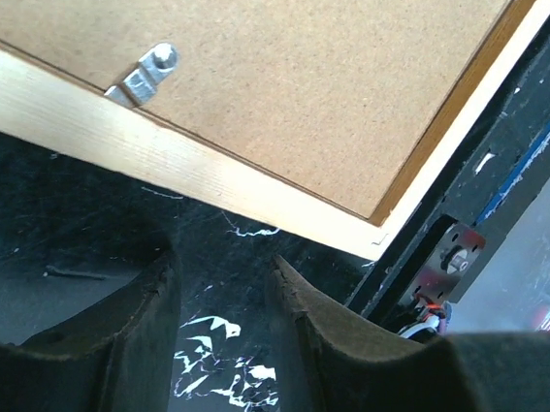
Query: please estimate depth for the spot at x=497, y=304
Report lengths in cm.
Result: approx. 43.7 cm
Query: depth check: the spot at x=392, y=130 beyond the spot at x=82, y=108? Return a boolean.
Result: true
Query: For my depth test, please say which of the spot at x=446, y=44 and the spot at x=210, y=82 is the farther object.
Result: the spot at x=446, y=44
Query: Estimate the distance between the camera and the spot at x=196, y=204. Report lengths in cm.
Result: approx. 14.1 cm
